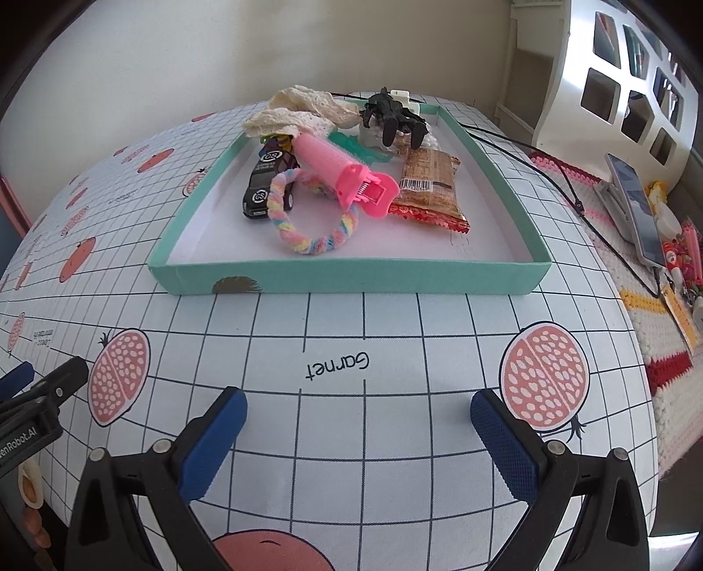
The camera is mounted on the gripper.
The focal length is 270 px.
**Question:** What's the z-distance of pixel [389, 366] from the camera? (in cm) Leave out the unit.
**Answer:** 12.4

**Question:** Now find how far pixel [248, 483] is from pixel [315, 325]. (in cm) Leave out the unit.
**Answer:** 8.8

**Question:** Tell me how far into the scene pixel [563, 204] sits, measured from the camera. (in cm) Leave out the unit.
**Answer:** 20.4

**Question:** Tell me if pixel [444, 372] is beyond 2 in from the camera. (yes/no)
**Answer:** yes

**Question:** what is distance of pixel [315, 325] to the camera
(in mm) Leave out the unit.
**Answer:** 138

